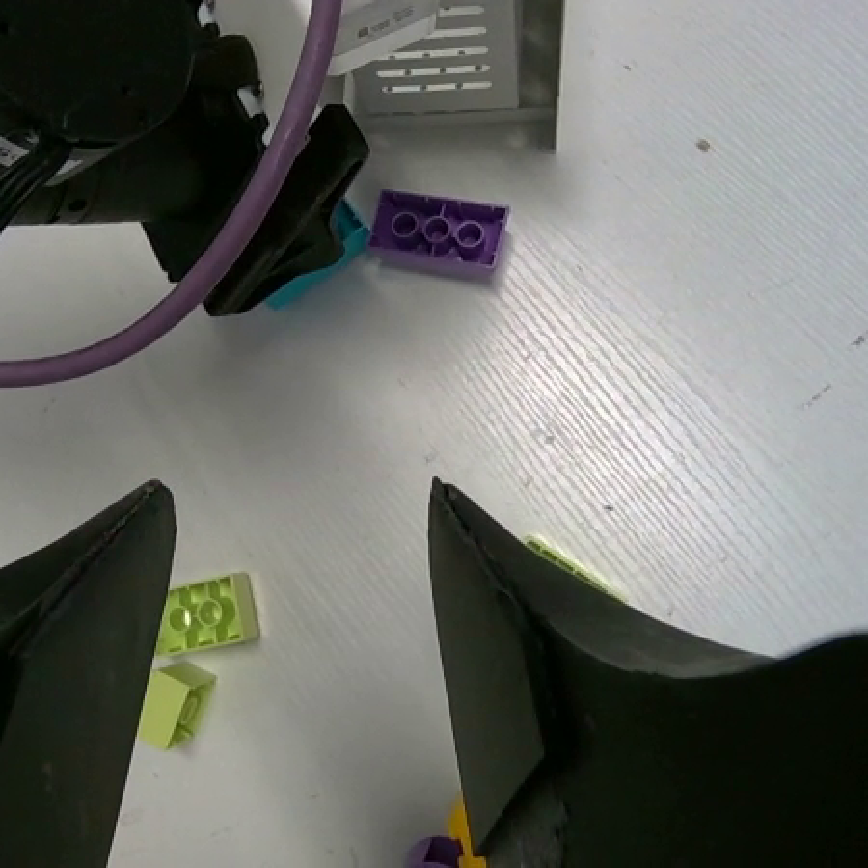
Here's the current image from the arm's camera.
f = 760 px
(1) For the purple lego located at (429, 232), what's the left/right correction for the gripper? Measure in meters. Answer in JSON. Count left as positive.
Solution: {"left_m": -0.052}
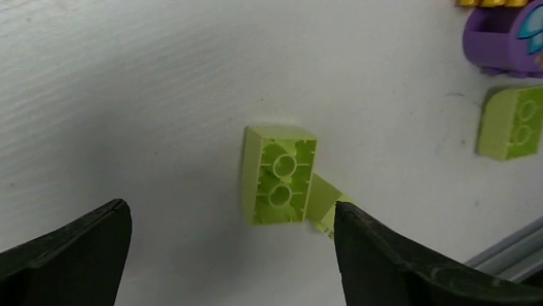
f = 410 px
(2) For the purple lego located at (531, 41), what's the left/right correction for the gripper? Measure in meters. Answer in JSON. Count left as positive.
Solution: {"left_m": -0.161}
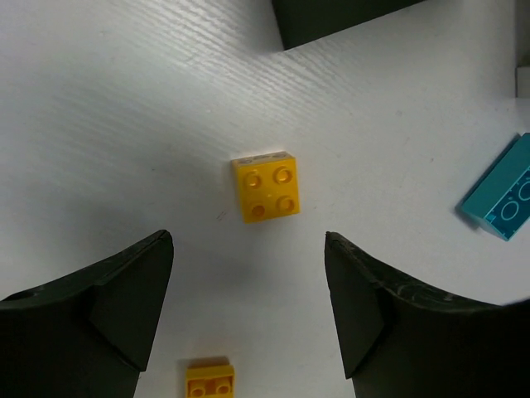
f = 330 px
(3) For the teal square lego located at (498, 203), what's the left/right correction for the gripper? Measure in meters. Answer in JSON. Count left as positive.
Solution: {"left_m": -0.158}
